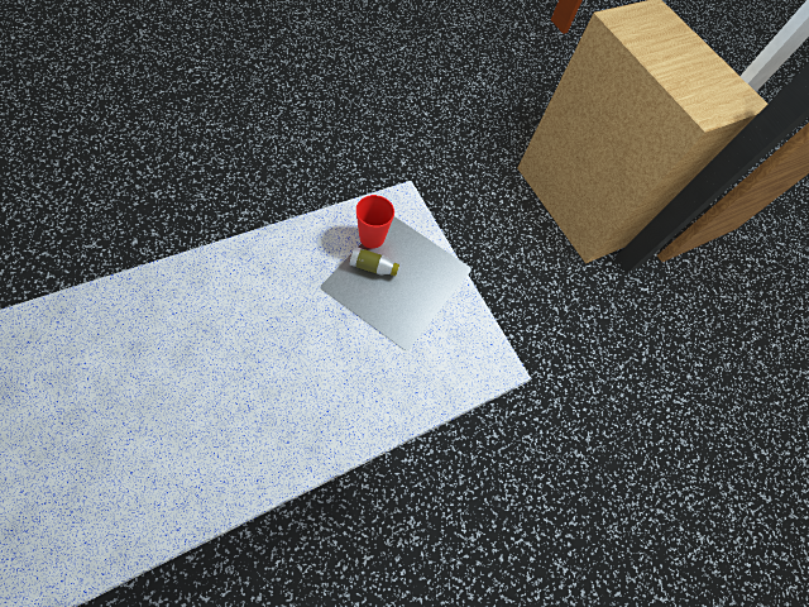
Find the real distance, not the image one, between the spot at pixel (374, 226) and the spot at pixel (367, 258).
Approximately 8 centimeters
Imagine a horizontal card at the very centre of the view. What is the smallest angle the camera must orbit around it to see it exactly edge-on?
Approximately 63 deg
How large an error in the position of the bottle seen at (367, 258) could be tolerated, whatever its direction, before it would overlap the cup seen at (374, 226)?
Approximately 2 centimeters
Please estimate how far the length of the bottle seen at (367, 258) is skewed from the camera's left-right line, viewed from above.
Approximately 16 deg
